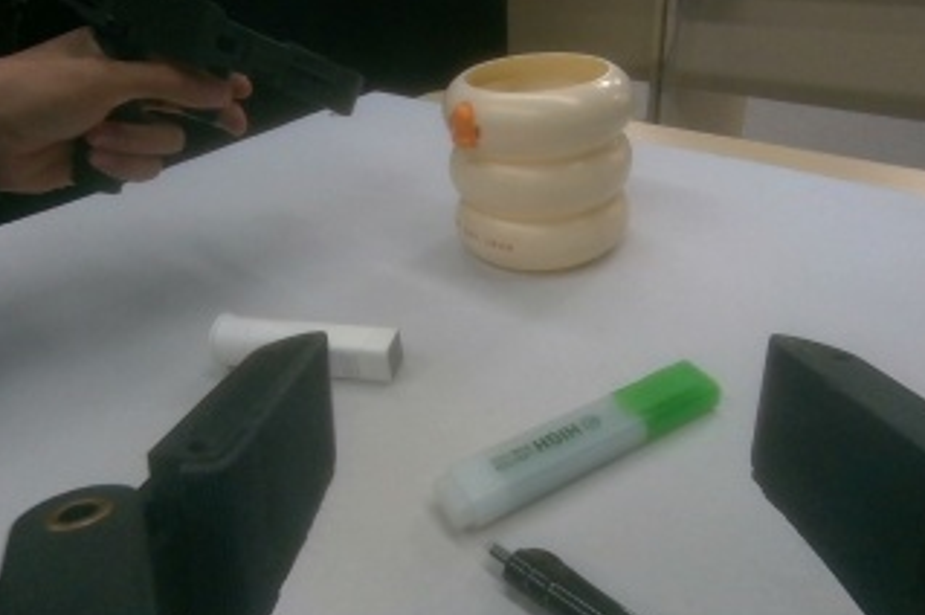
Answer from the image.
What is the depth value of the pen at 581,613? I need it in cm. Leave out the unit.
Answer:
18.6
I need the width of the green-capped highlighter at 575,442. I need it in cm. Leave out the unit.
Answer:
2.2
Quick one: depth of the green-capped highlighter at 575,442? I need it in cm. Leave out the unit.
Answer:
23.4
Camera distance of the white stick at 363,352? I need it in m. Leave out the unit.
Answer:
0.286
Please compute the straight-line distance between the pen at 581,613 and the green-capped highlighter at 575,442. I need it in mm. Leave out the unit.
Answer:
64
